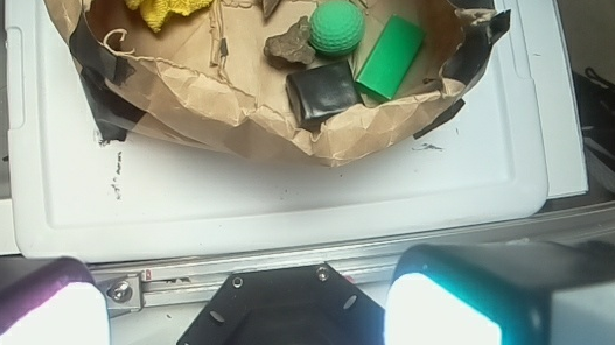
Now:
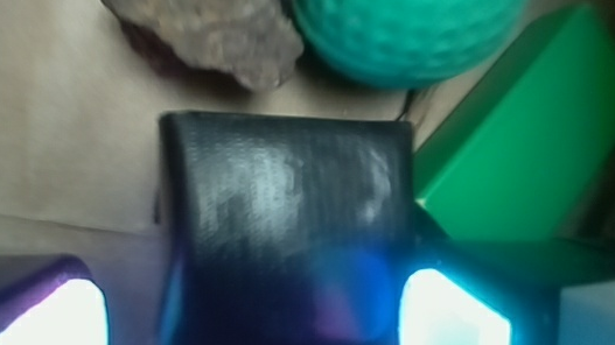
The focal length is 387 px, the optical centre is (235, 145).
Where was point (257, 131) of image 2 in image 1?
[310, 72]
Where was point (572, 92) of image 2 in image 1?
[397, 38]
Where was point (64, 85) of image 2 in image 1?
[257, 78]
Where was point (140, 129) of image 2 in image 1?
[279, 84]
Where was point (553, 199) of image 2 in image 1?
[400, 69]
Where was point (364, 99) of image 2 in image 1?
[339, 60]
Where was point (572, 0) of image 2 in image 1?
[402, 8]
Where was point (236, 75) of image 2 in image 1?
[302, 61]
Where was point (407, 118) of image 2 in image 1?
[353, 61]
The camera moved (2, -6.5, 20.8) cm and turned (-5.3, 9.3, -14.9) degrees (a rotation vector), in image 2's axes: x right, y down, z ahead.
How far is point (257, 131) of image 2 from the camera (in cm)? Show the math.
In image 1: (310, 72)
Lens distortion: small
With the camera's turn undone = (310, 72) rotated by (5.3, -9.3, 14.9) degrees = (268, 50)
Disparity in y = 50 − 131 = -81 px
Pixels from centre = 50 − 145 = -95 px
Depth = (focal length × move down − pixels from centre × move ahead) ÷ disparity = (387 × (-6.5) − (-95) × 20.8) ÷ (-81) = (-2515.5 − (-1976)) ÷ (-81) = -539.5 ÷ (-81) = 6.7 cm
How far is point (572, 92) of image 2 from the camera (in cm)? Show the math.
In image 1: (397, 38)
Lens distortion: too large to triangulate
Estimated depth ≈ 7.5 cm
